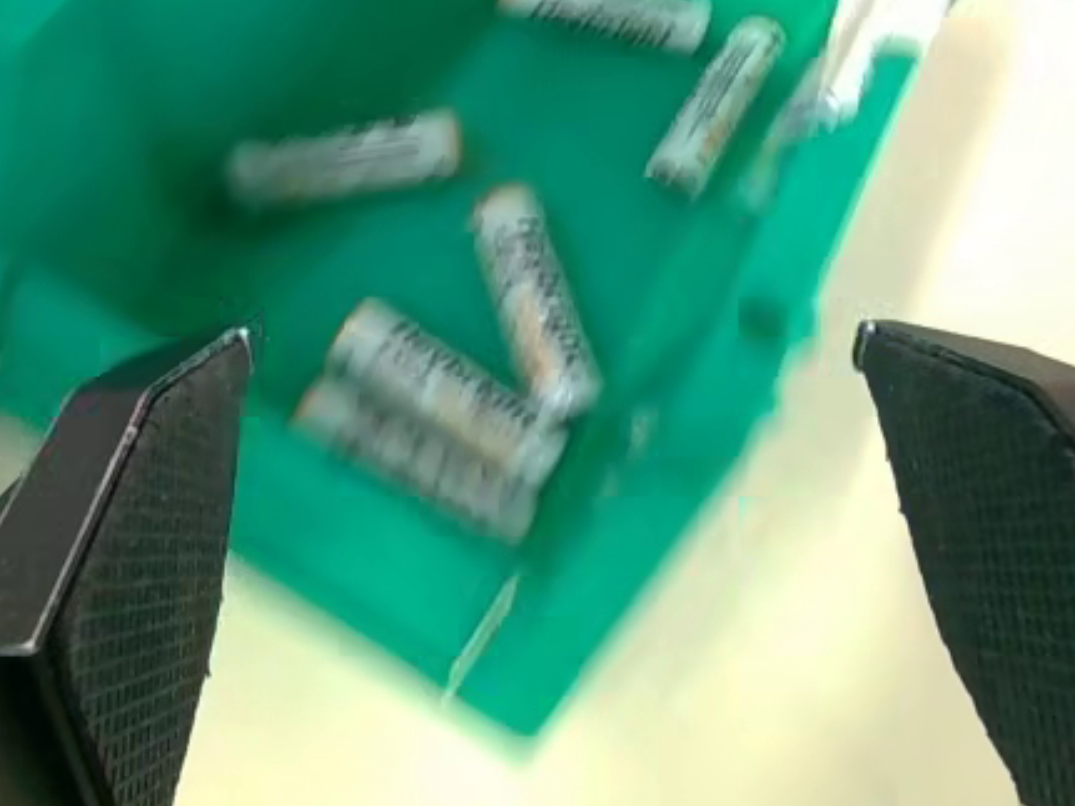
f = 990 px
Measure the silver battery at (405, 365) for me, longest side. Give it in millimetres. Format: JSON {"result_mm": 48}
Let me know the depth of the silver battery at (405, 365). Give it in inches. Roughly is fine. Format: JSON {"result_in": 7}
